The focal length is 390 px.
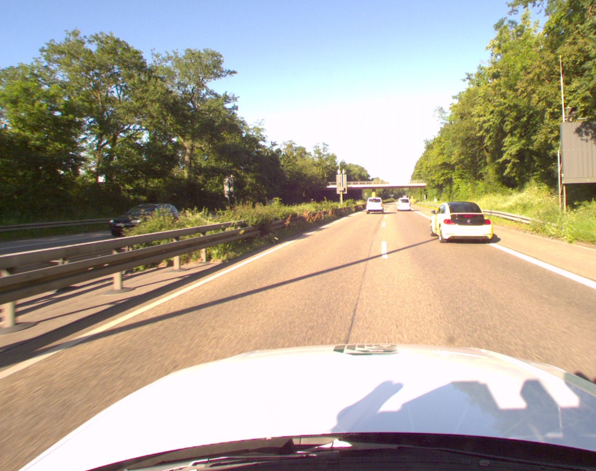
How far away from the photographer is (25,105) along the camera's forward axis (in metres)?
26.1

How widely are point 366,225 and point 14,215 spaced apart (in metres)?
20.6

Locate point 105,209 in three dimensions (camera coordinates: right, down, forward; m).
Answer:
(-14.75, -2.18, 33.22)

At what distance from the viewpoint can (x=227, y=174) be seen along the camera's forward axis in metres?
46.2

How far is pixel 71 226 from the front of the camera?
25.3 m

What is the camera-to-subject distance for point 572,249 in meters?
10.5

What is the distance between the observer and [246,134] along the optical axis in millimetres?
60780

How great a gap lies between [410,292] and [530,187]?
27.9 meters

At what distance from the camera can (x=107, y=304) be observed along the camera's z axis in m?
6.39

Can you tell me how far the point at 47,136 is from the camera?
26.8 metres

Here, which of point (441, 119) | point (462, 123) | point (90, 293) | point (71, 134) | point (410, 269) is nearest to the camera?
point (90, 293)

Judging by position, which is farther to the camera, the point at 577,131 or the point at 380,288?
the point at 577,131

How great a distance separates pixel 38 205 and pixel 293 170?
5183cm

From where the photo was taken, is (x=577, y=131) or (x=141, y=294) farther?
(x=577, y=131)

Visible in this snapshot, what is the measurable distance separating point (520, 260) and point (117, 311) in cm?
847

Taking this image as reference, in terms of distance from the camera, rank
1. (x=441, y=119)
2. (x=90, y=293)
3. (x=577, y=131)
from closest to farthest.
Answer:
(x=90, y=293)
(x=577, y=131)
(x=441, y=119)

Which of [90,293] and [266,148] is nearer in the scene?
[90,293]

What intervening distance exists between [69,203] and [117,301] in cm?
2678

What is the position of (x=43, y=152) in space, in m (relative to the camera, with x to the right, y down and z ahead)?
(-15.92, -5.41, 27.30)

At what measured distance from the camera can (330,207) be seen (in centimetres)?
3324

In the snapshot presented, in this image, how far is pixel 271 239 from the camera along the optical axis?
564 inches

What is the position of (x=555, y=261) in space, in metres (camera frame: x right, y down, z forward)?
(6.33, 0.66, 8.72)

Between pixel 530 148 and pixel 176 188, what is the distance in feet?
112
